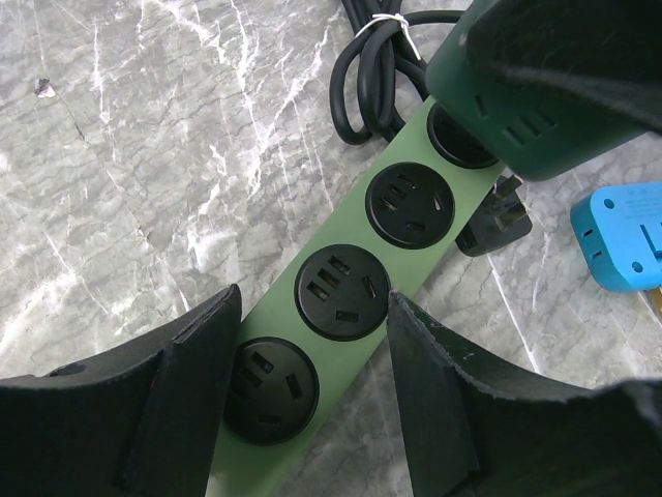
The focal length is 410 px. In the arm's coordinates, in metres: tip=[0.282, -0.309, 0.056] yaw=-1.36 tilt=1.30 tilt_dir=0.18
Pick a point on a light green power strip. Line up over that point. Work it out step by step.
Light green power strip: at (246, 470)
Going straight down, the gripper lands at: (313, 299)
Offset right in the image ≈ -0.019 m
Offset up in the image ≈ -0.057 m
Image right, in the arm's axes = (cos(yaw), sin(yaw)) = (cos(-1.36), sin(-1.36)) = (0.209, -0.978)
Image up, in the arm's axes = (-sin(yaw), cos(yaw)) = (0.978, 0.209)
Move = offset right × image right + offset up × image up = -0.019 × (0.209, -0.978) + (-0.057) × (0.978, 0.209) = (-0.060, 0.007) m
Target = tip + move = (0.282, -0.309) + (-0.060, 0.007) = (0.222, -0.302) m
Length of the move = √((-0.060)² + 0.007²) = 0.060 m
Lined up to begin with (within 0.02 m)? 0.060 ≥ 0.02, so no
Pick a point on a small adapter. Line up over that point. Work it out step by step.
Small adapter: at (617, 222)
Going straight down, the gripper lands at: (313, 299)
Offset right in the image ≈ 0.159 m
Offset up in the image ≈ 0.056 m
Image right, in the arm's axes = (cos(yaw), sin(yaw)) = (cos(-1.36), sin(-1.36)) = (0.209, -0.978)
Image up, in the arm's axes = (-sin(yaw), cos(yaw)) = (0.978, 0.209)
Move = offset right × image right + offset up × image up = 0.159 × (0.209, -0.978) + 0.056 × (0.978, 0.209) = (0.088, -0.144) m
Target = tip + move = (0.282, -0.309) + (0.088, -0.144) = (0.370, -0.453) m
Length of the move = √(0.088² + (-0.144)²) = 0.169 m
Lined up to begin with (within 0.02 m)? 0.169 ≥ 0.02, so no
